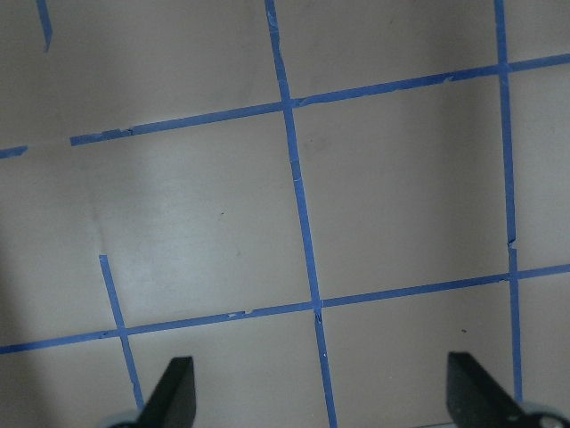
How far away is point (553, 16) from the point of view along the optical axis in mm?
435

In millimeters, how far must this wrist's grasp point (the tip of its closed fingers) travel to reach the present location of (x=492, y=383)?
63

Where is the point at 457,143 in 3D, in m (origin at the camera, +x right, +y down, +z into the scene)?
(0.192, -0.080, 0.466)

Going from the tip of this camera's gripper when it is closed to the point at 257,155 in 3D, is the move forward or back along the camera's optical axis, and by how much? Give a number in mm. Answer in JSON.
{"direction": "forward", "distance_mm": 313}

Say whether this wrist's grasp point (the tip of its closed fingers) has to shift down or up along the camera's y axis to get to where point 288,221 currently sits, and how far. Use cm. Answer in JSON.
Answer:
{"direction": "up", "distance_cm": 4.9}

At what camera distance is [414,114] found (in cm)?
46.0

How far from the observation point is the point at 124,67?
0.46m

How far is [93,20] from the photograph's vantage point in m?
0.45

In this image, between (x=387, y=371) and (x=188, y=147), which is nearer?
(x=188, y=147)

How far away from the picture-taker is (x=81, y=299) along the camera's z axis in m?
0.51

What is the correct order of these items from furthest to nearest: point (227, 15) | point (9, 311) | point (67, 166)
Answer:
point (9, 311)
point (67, 166)
point (227, 15)

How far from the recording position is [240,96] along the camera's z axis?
459mm

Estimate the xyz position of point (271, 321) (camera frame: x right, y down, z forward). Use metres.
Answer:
(-0.020, 0.134, 0.516)

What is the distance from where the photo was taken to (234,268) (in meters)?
0.50

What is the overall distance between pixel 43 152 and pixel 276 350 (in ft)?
1.20

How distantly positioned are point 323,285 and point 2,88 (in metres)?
0.43

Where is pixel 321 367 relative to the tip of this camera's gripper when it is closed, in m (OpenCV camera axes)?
(0.033, 0.138, 0.368)

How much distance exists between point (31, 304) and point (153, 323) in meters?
0.15

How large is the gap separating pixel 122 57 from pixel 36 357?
0.39m

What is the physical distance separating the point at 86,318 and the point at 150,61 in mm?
322

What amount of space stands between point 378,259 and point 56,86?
41.8 centimetres

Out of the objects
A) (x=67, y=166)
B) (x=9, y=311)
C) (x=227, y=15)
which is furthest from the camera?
(x=9, y=311)

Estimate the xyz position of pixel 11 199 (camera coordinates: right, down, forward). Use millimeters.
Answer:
(-327, -18, 489)

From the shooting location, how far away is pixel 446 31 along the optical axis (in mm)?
441

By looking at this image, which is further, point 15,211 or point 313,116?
point 15,211

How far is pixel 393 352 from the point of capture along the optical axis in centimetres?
52.2
